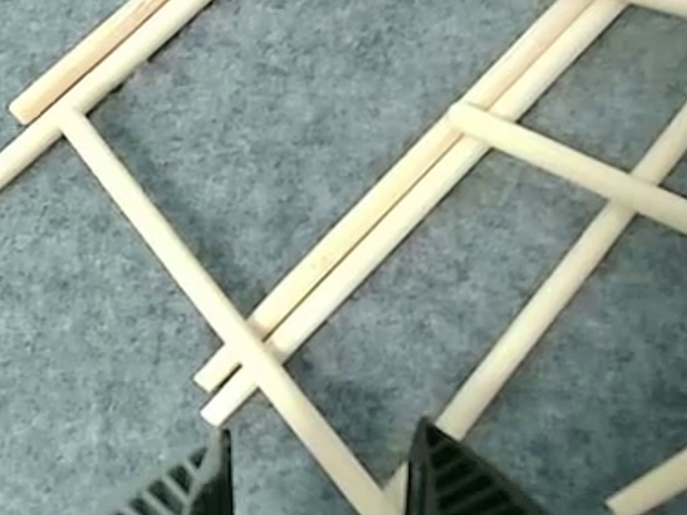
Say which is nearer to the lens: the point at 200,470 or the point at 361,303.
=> That's the point at 200,470.
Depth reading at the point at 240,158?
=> It's roughly 177 millimetres from the lens.
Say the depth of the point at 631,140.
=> Close to 170 millimetres.
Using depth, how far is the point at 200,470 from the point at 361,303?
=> Just about 62 millimetres.
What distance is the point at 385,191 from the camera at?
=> The point at 385,191 sits about 169 millimetres away.
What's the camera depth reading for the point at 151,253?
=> Looks like 172 millimetres.
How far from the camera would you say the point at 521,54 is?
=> Close to 174 millimetres.
